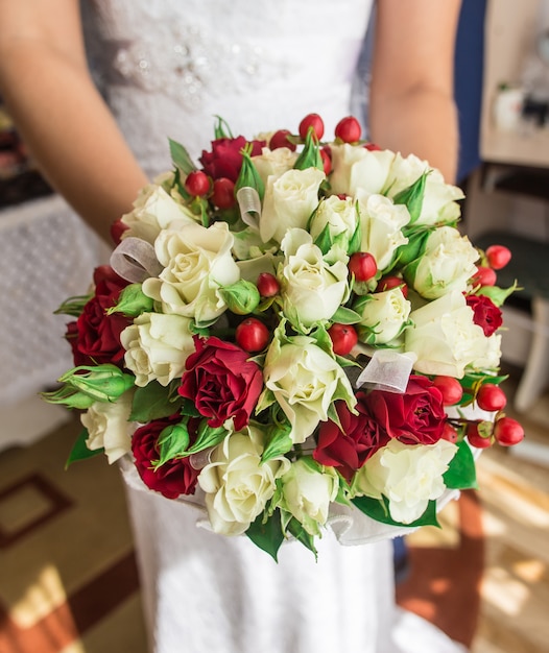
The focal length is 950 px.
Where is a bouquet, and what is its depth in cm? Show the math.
Pixel: (294, 335)
Opposite edges: (69, 331), (499, 339)
Apparent span = √((499 - 69)² + (339 - 331)²) = 430 px
Actual span ≈ 22.9 cm
Depth = focal length × actual span / apparent span = 950 × 22.9 / 430 = 50.6 cm
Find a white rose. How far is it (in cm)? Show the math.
Pixel: (304, 383)
Opposite edges: (276, 337), (319, 420)
Apparent span = √((319 - 276)² + (420 - 337)²) = 93 px
Actual span ≈ 4.7 cm
Depth = focal length × actual span / apparent span = 950 × 4.7 / 93 = 48.0 cm
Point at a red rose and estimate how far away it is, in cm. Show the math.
Pixel: (100, 322)
Opposite edges: (92, 363), (111, 267)
Apparent span = √((111 - 92)² + (363 - 267)²) = 98 px
Actual span ≈ 5.3 cm
Depth = focal length × actual span / apparent span = 950 × 5.3 / 98 = 51.4 cm
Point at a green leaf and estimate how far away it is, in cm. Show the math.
Pixel: (384, 513)
Opposite edges: (353, 503), (437, 520)
Apparent span = √((437 - 353)² + (520 - 503)²) = 86 px
Actual span ≈ 4.9 cm
Depth = focal length × actual span / apparent span = 950 × 4.9 / 86 = 54.1 cm
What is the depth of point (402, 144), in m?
0.773
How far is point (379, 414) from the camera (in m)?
0.492
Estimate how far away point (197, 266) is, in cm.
48.4
